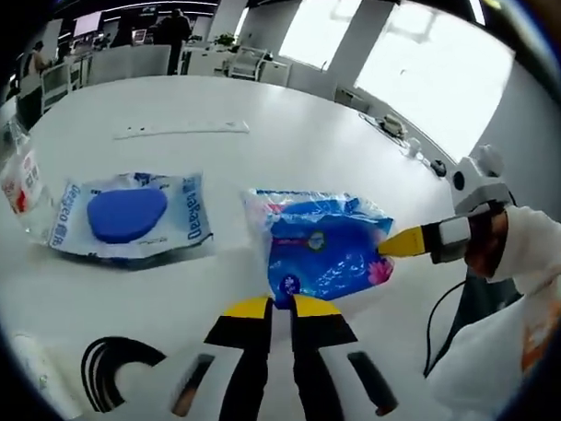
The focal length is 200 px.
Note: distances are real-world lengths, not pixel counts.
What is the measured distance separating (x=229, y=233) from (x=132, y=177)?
157 millimetres

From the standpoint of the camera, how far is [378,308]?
0.688 ft

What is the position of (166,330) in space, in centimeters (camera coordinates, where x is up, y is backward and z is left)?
(-10.4, -12.3, 9.9)

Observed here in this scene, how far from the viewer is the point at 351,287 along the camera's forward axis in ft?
0.478

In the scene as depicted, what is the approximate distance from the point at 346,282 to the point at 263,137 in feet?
1.145

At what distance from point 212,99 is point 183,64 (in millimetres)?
2619

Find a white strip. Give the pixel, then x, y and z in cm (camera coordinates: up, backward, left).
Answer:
(183,130), at (15.7, -32.6, 19.0)

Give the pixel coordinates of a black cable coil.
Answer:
(110,365)

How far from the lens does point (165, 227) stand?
0.581 ft

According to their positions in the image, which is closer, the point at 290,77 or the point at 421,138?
the point at 290,77

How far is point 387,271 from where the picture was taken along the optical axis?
0.167 metres

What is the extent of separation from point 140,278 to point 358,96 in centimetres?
280.5

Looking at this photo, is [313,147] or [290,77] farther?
[290,77]

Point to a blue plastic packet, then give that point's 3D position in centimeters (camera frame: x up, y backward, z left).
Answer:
[321,249], at (-2.8, -13.7, -2.9)

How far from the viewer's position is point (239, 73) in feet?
8.192

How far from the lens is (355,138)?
2.175 ft

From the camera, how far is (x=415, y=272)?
0.281 m

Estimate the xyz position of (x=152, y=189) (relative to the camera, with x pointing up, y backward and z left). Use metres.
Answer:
(0.026, -0.200, 0.157)

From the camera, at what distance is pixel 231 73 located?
8.003 feet

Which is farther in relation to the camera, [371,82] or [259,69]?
[259,69]

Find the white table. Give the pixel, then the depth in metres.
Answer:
(192, 102), 0.433 metres
